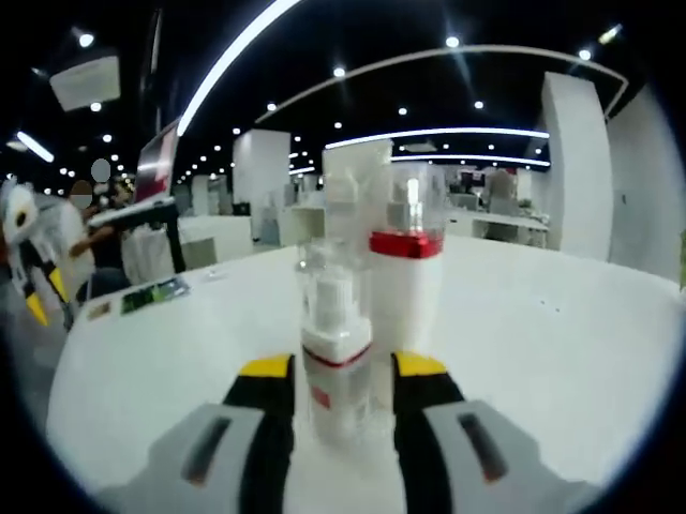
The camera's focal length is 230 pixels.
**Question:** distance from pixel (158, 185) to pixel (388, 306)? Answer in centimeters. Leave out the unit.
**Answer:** 68.9

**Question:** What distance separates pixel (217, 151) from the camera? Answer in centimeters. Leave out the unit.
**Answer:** 465.4

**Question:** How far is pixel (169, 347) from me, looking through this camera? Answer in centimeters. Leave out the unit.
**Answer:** 18.7

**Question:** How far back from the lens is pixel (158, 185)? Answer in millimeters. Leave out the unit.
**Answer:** 455

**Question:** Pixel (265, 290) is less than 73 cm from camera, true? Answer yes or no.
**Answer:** Yes

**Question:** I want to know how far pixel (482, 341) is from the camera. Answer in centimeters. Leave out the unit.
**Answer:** 20.0

